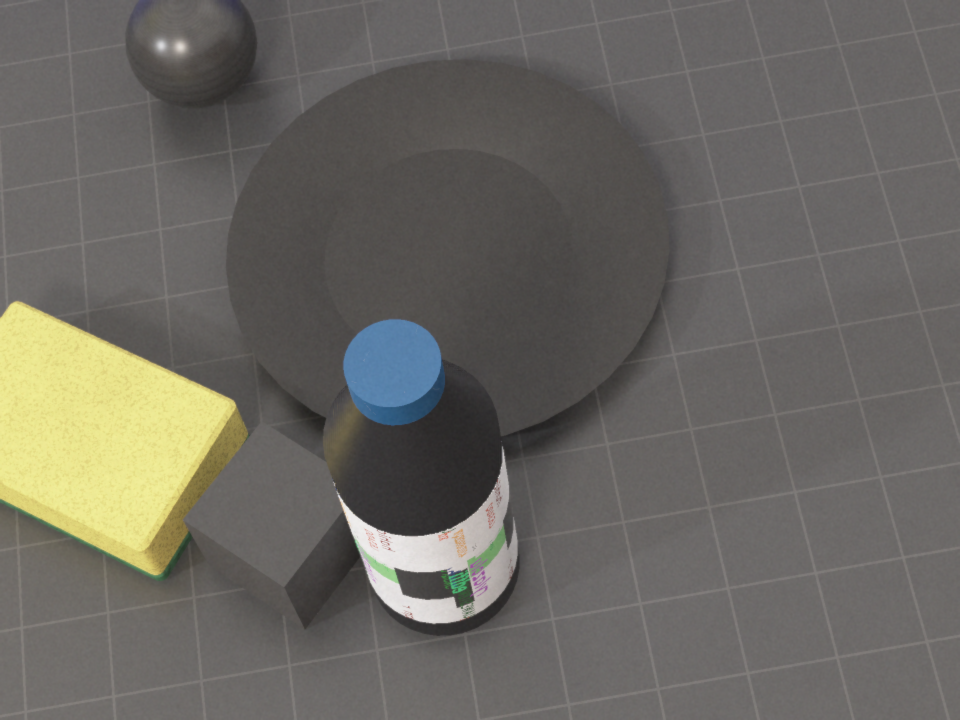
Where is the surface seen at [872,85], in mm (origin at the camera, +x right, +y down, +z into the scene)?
(170, -119, 804)

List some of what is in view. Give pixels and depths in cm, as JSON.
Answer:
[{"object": "plate", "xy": [452, 234], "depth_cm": 78.1}, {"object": "ball", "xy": [191, 49], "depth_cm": 77.9}]

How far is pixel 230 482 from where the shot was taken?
689 millimetres

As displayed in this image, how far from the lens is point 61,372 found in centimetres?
72.9

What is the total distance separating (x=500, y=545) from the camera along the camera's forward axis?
26.04 inches

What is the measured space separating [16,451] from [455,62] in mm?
253

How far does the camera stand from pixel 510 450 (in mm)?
739

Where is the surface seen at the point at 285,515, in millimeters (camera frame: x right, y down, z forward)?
(-71, 57, 681)

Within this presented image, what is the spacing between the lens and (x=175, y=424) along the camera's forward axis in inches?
28.14

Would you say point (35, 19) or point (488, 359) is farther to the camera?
point (35, 19)

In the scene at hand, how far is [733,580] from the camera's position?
27.85 inches

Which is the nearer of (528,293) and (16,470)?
(16,470)

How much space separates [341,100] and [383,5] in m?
0.064

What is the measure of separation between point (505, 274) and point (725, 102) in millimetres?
128

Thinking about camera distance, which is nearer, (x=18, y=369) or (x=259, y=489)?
(x=259, y=489)

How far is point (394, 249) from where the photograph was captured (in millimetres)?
780

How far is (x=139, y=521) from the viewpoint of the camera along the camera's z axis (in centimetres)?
69.8

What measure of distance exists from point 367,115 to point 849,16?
0.218 metres
